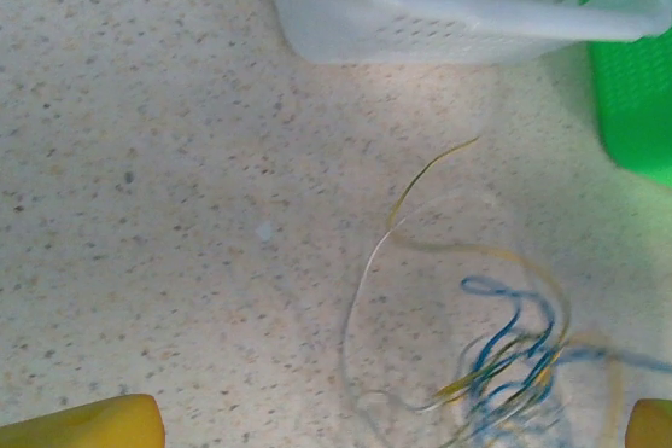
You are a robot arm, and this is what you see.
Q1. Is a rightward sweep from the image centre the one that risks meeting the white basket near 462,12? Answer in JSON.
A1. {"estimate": "yes"}

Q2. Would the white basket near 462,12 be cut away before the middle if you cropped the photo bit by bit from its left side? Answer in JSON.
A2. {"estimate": "no"}

